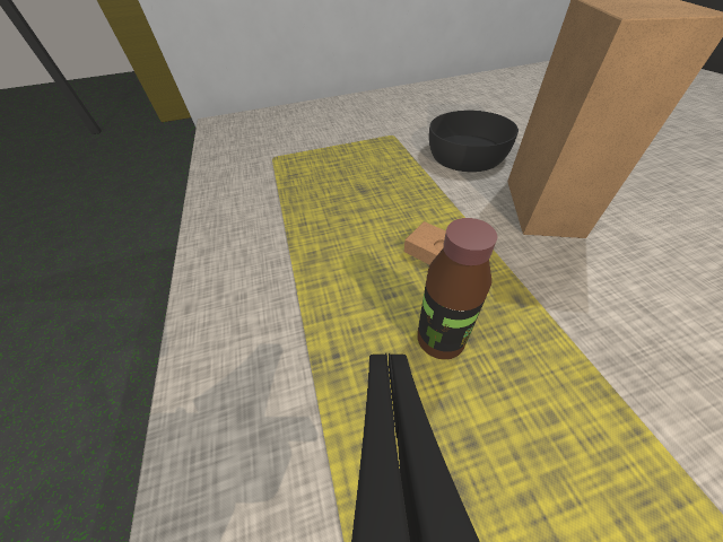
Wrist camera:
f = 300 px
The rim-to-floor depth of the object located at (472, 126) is 3.9 cm.
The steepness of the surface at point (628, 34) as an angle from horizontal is 90°.
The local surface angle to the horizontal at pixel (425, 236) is 0°.
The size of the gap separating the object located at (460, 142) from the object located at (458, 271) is 27.1 cm.
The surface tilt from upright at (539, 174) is 0°.
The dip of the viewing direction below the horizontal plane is 48°.
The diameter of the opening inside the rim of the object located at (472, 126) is 13.0 cm.
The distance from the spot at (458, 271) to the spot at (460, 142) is 41.3 cm.
